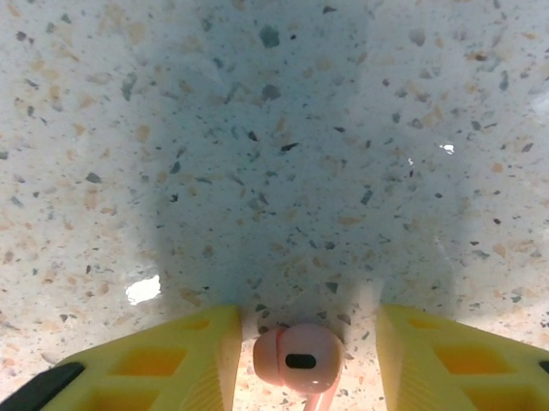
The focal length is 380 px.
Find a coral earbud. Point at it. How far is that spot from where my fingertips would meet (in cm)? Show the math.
Where the fingertips would meet: at (308, 323), depth ≈ 9.3 cm
Coral earbud: at (299, 360), depth ≈ 8.4 cm
Forward = object depth - fingertip depth = 8.4 - 9.3 = -0.9 cm
Right of the fingertips ≈ -0.2 cm
Down from the fingertips ≈ 0.5 cm
Total distance = √(forward² + right² + down²) = √((-0.9)² + (-0.2)² + 0.5²) = 1.0 cm
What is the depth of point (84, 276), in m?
0.086
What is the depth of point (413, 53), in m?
0.073
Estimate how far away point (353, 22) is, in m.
0.070
